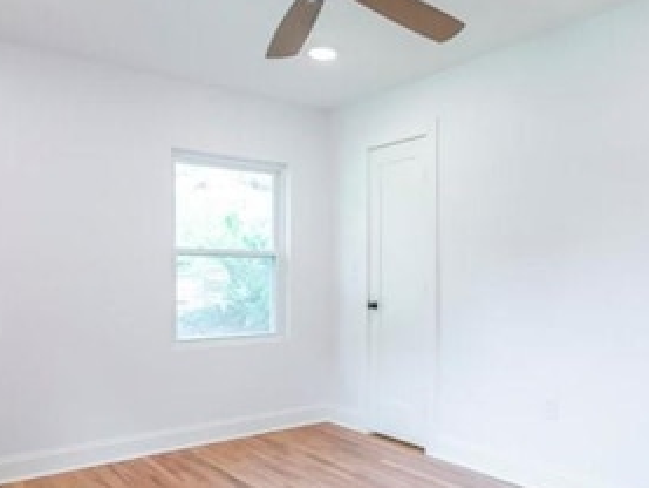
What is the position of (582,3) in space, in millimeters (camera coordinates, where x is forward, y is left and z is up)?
(2857, -1277, 1173)

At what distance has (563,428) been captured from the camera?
3007mm

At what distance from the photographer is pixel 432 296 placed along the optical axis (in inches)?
154

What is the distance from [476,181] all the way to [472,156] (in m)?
0.17

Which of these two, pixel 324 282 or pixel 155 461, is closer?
pixel 155 461

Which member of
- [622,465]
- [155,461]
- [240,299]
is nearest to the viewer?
[622,465]

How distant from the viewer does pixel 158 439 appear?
13.4 ft

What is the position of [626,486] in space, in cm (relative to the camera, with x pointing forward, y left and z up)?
(269, -146, -117)

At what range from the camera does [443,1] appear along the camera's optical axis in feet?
9.56

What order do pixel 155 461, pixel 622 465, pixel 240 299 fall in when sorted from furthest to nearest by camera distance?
pixel 240 299 > pixel 155 461 > pixel 622 465

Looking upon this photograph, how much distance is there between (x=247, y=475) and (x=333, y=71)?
258cm

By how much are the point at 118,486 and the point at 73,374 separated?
78cm

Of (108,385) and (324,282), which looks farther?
(324,282)

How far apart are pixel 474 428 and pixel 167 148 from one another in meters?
2.73

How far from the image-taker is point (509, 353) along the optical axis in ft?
11.0

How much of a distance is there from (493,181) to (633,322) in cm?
118

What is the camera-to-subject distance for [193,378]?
4290 mm

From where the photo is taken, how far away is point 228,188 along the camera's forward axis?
183 inches

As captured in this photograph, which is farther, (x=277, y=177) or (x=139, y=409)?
(x=277, y=177)

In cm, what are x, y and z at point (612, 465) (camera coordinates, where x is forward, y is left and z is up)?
(276, -143, -109)

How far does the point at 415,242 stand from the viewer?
414 centimetres

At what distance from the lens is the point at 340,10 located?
3.09 metres

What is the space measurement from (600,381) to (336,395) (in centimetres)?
245
